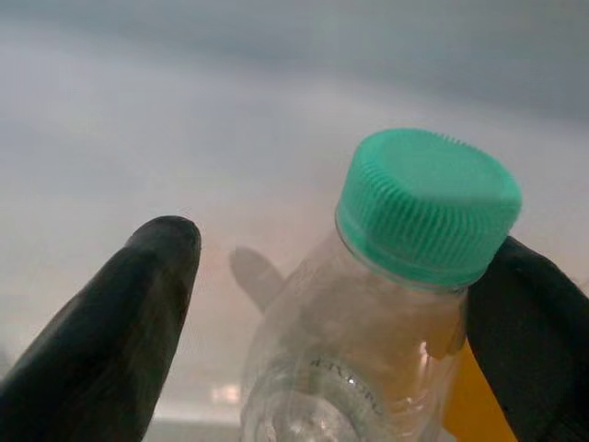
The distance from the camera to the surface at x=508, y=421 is 76 millimeters.
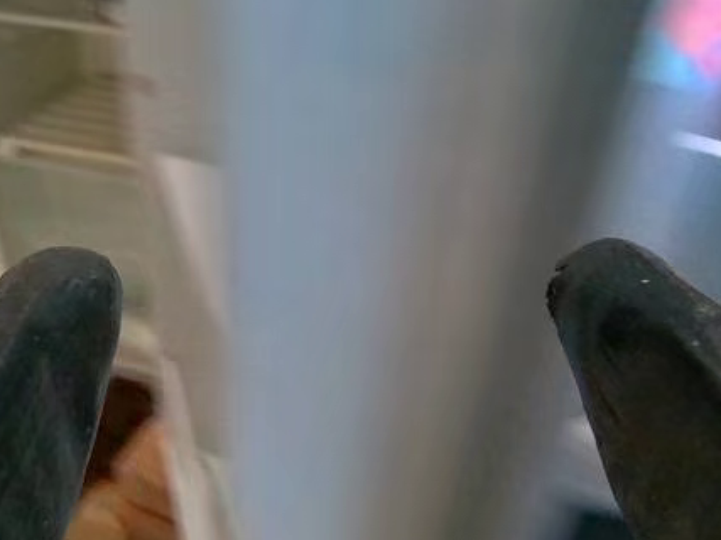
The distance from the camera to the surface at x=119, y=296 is 98 millimeters.
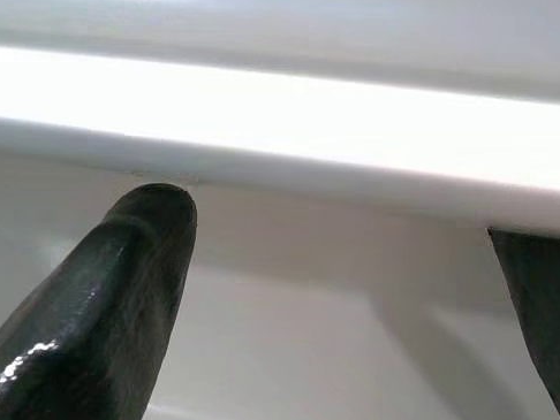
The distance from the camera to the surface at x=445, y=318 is 106 millimeters.
